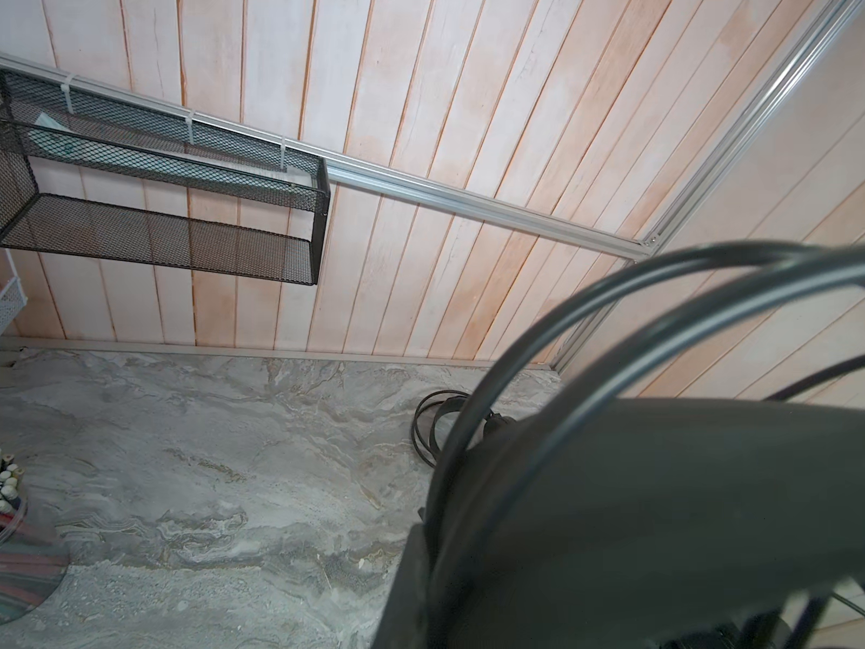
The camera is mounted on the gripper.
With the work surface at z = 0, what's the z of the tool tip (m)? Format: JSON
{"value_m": 0.491}

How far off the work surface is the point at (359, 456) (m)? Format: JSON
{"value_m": 0.000}

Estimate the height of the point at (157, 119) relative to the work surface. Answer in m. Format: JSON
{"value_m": 0.375}

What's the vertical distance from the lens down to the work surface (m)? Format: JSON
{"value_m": 0.585}

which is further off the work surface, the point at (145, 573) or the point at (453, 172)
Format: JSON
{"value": "point at (453, 172)"}

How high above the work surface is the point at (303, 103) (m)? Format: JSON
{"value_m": 0.425}

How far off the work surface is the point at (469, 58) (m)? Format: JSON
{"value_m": 0.546}

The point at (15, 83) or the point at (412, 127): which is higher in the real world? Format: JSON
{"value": "point at (412, 127)"}

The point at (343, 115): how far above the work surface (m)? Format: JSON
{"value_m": 0.426}

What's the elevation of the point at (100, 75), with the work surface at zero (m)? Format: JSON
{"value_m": 0.389}

